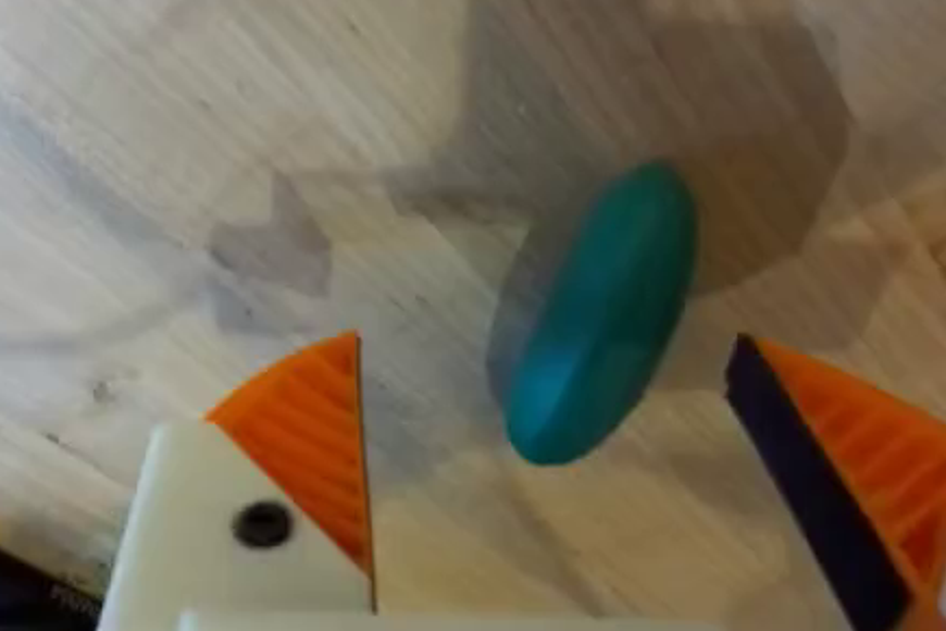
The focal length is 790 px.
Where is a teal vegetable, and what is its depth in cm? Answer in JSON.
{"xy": [601, 312], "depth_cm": 18.9}
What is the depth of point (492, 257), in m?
0.212
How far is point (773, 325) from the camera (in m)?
0.225
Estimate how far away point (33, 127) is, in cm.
18.9
